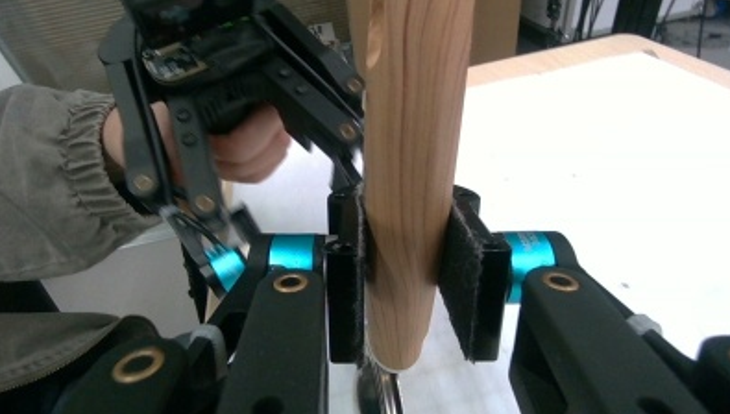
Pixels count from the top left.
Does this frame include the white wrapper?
No.

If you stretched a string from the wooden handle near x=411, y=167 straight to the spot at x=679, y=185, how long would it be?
About 31.7 cm.

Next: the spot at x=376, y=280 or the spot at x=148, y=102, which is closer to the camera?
The spot at x=376, y=280.

